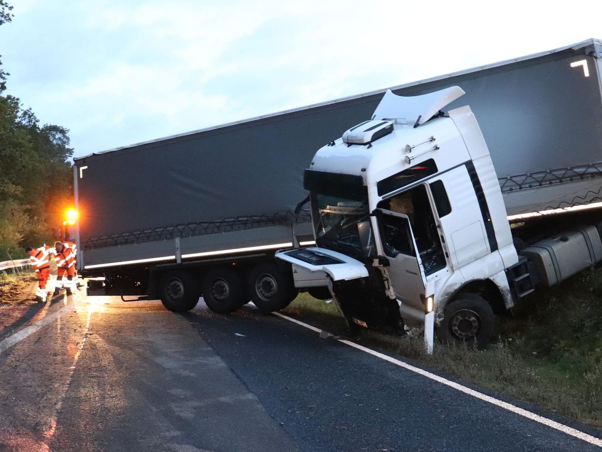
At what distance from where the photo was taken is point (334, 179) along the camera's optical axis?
953 cm

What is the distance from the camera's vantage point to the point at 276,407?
250 inches

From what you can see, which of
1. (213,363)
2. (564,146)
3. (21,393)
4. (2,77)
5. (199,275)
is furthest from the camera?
(2,77)

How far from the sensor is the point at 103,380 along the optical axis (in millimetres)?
7596

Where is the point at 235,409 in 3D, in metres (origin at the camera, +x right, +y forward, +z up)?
(-0.56, 6.28, -1.60)

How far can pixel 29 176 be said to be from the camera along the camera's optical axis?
40.3 m

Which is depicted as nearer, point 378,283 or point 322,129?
point 378,283

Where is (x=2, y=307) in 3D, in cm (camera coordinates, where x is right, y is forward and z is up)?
(-644, 1570, -176)

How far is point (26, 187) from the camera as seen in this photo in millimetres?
42853

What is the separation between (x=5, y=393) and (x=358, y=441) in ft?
12.3

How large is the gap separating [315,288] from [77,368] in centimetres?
364

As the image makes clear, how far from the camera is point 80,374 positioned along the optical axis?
7937 mm

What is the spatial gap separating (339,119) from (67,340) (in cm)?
534

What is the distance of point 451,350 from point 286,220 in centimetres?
432

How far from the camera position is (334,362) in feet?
27.2

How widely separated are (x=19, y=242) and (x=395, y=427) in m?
40.5

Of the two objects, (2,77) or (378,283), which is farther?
(2,77)

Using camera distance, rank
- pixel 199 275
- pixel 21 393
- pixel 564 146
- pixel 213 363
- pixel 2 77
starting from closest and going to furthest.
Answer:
pixel 21 393, pixel 213 363, pixel 564 146, pixel 199 275, pixel 2 77

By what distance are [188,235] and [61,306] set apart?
4208 millimetres

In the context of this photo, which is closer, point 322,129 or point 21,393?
point 21,393

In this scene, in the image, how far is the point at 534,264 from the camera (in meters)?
10.1

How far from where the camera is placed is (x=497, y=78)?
1047 centimetres

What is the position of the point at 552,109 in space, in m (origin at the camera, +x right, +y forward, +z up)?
(3.56, 10.18, 1.65)
